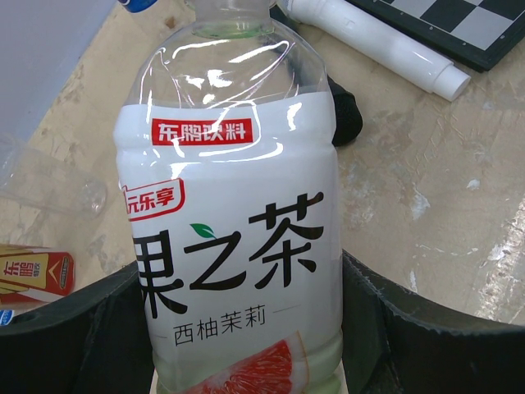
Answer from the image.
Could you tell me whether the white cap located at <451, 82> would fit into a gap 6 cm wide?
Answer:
Yes.
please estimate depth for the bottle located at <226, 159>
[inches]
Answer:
Approximately 3.3 in.
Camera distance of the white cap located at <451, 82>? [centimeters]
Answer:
Approximately 27.9 cm.
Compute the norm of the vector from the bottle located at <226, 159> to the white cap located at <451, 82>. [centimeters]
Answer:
Approximately 27.7 cm.
